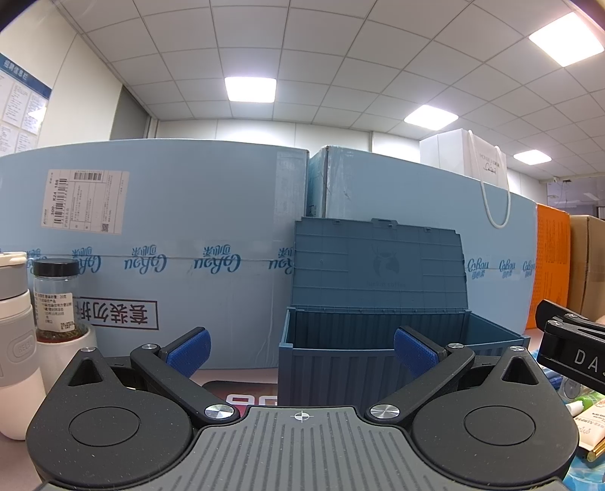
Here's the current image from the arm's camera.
<question>Say which is more distant from the camera: the surface at <152, 120> or the surface at <411, 77>.</question>
<answer>The surface at <152, 120>.</answer>
<question>distance camera the surface at <180, 140>
(Unit: feet) A rough figure will do. Write numbers in words.</question>
<answer>One foot.</answer>
<question>Which object, the surface at <189, 133> or the surface at <286, 88>, has more distance to the camera?</question>
<answer>The surface at <189, 133>.</answer>
<question>How much distance separates the camera from the surface at <304, 167>? (Unit: feet) A rough figure will do. Write numbers in words.</question>
<answer>One foot.</answer>
<question>How far is the surface at <286, 88> from the surface at <152, 120>? (Unit: feet) A rough figure will do. Write numbers in words.</question>
<answer>Seven feet.</answer>
<question>How much is the distance from the surface at <304, 167> to the surface at <411, 77>? (Unit: feet) A rough figure will do. Write numbers in words.</question>
<answer>Ten feet.</answer>
